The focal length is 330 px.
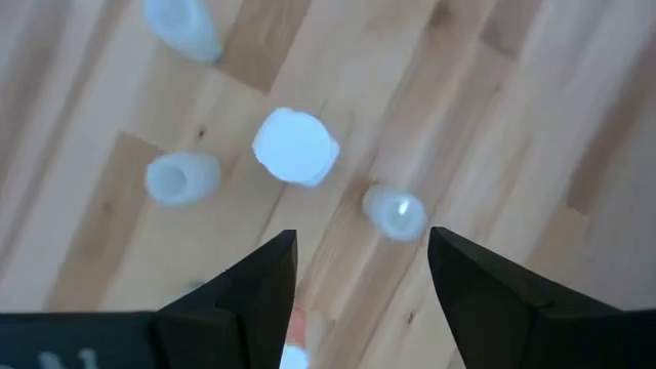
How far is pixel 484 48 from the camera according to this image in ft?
0.893

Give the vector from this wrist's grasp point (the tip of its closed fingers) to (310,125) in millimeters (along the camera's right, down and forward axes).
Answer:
(-22, -52, 74)

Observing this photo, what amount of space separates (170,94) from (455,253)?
0.805 feet

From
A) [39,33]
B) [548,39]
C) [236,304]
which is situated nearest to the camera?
[236,304]

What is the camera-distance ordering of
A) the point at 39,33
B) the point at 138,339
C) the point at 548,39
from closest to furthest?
the point at 138,339, the point at 39,33, the point at 548,39

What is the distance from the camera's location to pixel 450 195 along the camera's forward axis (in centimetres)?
28.3

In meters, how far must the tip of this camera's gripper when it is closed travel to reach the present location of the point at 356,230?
0.171

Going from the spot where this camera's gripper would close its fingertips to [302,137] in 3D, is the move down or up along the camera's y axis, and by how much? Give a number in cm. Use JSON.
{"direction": "up", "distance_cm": 4.5}

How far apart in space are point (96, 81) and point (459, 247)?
0.922 ft

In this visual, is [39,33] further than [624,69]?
No

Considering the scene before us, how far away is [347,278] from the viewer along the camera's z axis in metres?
0.283

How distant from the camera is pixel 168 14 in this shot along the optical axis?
19.1 centimetres

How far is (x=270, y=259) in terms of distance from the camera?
0.081 m

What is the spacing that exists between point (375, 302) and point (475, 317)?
0.222m

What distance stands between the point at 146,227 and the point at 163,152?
0.061 metres

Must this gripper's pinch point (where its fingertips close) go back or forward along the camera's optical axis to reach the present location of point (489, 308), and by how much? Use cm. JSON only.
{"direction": "back", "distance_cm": 3.8}

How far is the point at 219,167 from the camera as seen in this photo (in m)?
0.262

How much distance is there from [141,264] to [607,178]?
40.5 centimetres

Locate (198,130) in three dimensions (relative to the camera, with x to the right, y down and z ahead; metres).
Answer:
(-0.103, -0.044, 0.259)

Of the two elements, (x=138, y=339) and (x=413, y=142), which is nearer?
(x=138, y=339)

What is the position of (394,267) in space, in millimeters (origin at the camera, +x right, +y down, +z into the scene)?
(54, 69, 285)

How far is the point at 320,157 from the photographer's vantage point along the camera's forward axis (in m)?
0.184

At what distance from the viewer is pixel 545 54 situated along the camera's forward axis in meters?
0.277

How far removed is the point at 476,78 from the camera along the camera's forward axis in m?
0.274

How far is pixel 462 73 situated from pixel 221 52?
0.193 m

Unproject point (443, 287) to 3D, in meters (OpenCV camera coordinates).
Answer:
(0.032, 0.028, 0.094)
